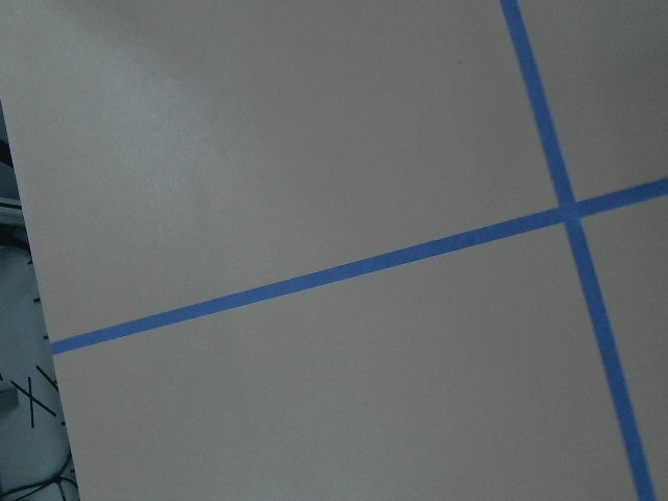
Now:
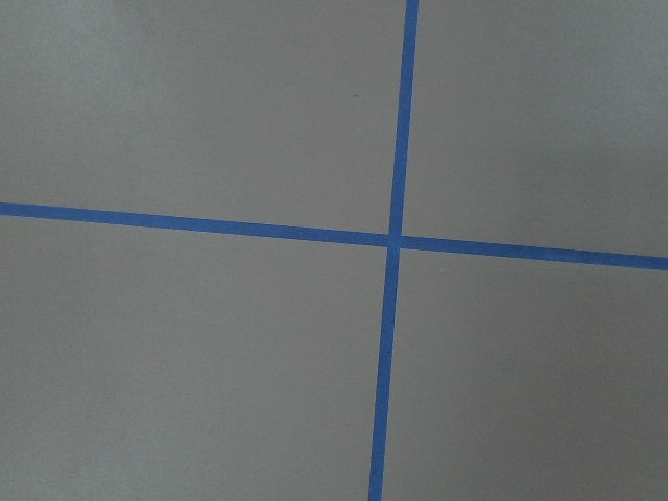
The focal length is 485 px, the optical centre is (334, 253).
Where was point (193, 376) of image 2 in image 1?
[393, 437]
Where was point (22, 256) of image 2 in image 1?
[177, 365]
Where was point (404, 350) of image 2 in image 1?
[630, 336]
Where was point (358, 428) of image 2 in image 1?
[606, 444]
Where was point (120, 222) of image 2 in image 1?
[258, 299]
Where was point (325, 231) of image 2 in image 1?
[481, 230]
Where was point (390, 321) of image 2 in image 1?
[600, 308]
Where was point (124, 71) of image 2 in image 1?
[205, 142]
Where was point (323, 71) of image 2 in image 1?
[411, 53]
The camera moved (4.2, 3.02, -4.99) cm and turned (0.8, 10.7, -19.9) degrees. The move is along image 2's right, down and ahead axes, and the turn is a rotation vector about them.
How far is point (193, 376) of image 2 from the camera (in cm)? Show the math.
Match in image 1: (393, 437)
Lens distortion: small
Corrected for the turn = (393, 437) rotated by (-0.8, -10.7, 19.9) degrees = (236, 440)
Disparity in y = 440 - 376 = 64 px
Pixels from centre = 440 - 253 = 187 px
Depth = (focal length * move down - pixels from centre * move ahead) / disparity = (485 * 3.02 - 187 * (-4.99)) / 64 = (1464.7 - (-933.13)) / 64 = 2397.83 / 64 = 37.5 cm
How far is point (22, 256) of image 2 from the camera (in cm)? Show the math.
Match in image 1: (177, 365)
Lens distortion: small
Corrected for the turn = (177, 365) rotated by (-0.8, -10.7, 19.9) degrees = (36, 300)
Disparity in y = 300 - 256 = 44 px
Pixels from centre = 300 - 253 = 47 px
Depth = (focal length * move down - pixels from centre * move ahead) / disparity = (485 * 3.02 - 47 * (-4.99)) / 44 = (1464.7 - (-234.53)) / 44 = 1699.23 / 44 = 38.6 cm
